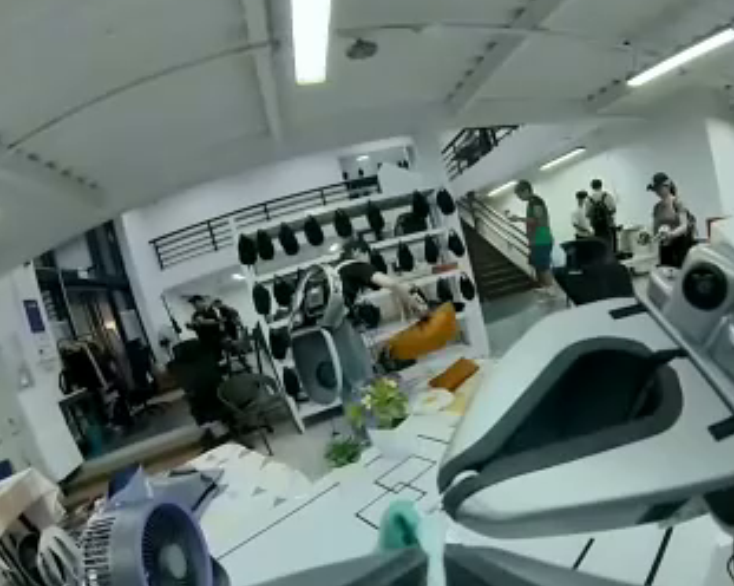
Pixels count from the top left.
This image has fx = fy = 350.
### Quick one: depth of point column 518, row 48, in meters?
About 2.691 meters.

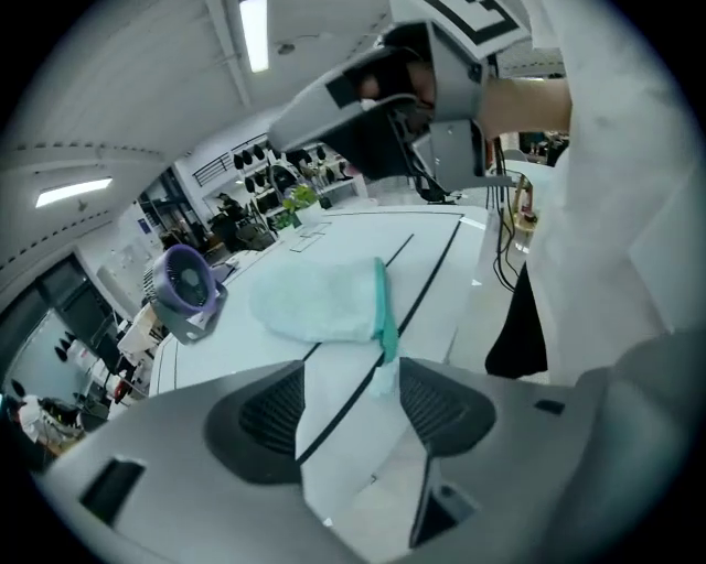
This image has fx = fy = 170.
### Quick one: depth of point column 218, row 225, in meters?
About 2.484 meters.

